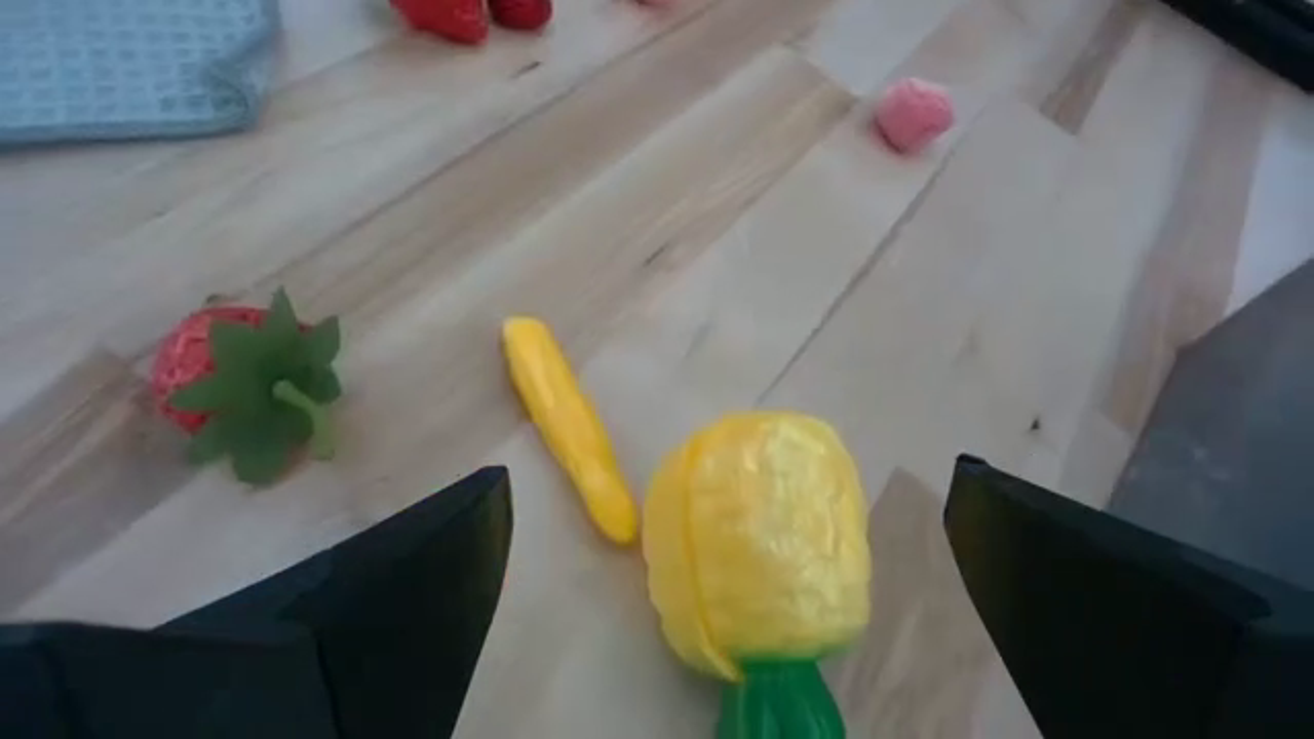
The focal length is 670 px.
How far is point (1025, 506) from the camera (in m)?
0.09
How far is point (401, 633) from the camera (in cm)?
7.2
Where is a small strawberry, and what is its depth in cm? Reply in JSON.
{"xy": [243, 380], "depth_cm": 13.3}
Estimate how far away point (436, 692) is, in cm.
8.0
